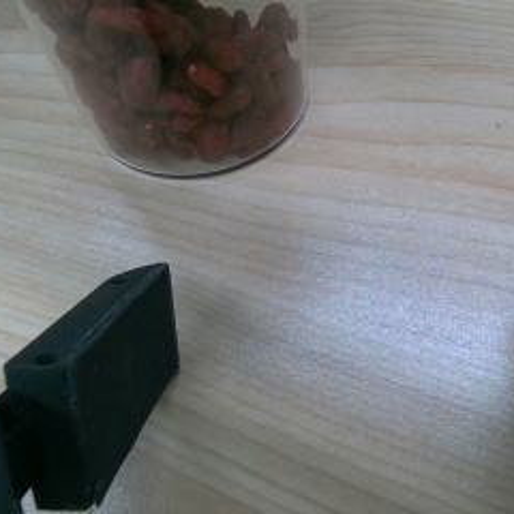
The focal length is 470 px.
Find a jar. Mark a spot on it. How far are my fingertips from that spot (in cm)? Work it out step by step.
Where the fingertips would meet: at (361, 284), depth ≈ 11.2 cm
Jar: at (183, 71), depth ≈ 9.9 cm
Forward = object depth - fingertip depth = 9.9 - 11.2 = -1.3 cm
Right of the fingertips ≈ -3.9 cm
Down from the fingertips ≈ -4.6 cm
Total distance = √(forward² + right² + down²) = √((-1.3)² + (-3.9)² + (-4.6)²) = 6.2 cm
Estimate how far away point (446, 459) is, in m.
0.091
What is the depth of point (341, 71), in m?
0.144
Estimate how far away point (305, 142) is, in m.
0.130
